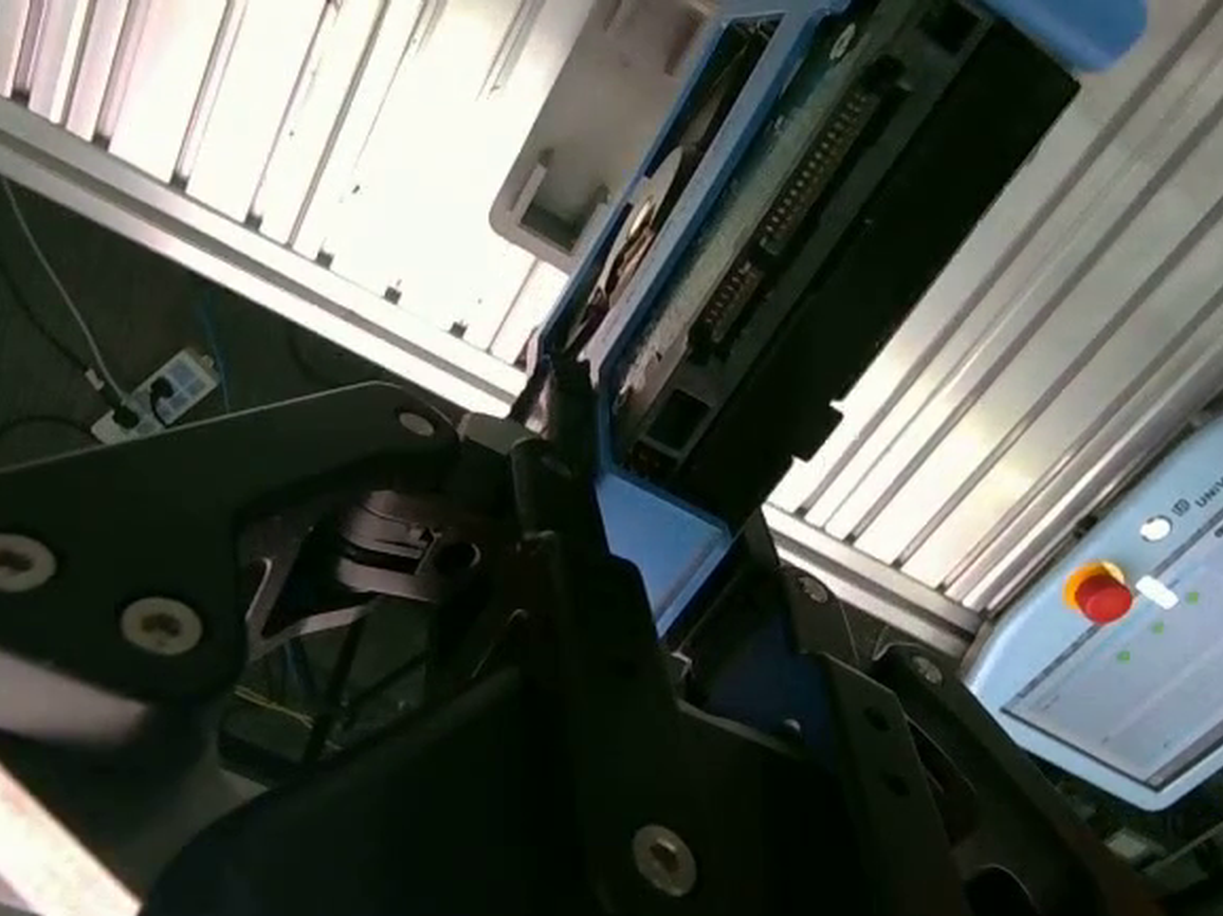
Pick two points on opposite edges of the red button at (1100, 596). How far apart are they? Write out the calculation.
Actual span ≈ 3.0 cm
Opposite edges: (1084, 580), (1122, 617)
Apparent span = √((1122 - 1084)² + (617 - 580)²) = 53 px
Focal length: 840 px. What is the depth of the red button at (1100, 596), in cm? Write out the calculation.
Distance = focal length × actual span / apparent span = 840 × 3.0 / 53 = 47.5 cm
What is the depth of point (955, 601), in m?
0.565
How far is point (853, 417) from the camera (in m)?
0.498
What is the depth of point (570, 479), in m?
0.114
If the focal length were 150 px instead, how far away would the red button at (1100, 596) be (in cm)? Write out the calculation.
Distance = focal length × actual span / apparent span = 150 × 3.0 / 53 = 8.5 cm
